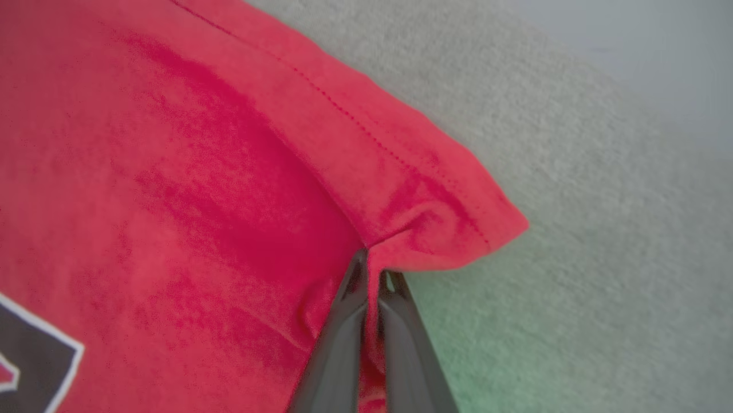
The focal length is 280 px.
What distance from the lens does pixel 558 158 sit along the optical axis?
0.111 meters

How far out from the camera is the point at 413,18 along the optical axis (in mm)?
113

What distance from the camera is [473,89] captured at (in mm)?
112

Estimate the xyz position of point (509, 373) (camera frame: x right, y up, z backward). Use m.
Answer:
(0.054, -0.063, -0.105)

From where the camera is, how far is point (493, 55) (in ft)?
0.370

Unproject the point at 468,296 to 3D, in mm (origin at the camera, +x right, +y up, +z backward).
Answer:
(38, -34, -106)

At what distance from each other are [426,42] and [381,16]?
0.021 m

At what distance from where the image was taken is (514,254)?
0.107 meters

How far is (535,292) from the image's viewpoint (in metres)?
0.107

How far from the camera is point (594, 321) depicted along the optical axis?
10.6cm

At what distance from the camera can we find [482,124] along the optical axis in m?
0.111

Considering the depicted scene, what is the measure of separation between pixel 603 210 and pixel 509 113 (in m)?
0.053

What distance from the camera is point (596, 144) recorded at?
0.110 m

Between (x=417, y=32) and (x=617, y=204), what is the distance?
0.105 m

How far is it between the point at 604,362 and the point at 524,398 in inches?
1.36

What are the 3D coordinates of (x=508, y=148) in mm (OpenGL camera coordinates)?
(56, 23, -111)

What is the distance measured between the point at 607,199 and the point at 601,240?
0.017 metres

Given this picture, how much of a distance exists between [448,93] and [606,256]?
0.291 feet
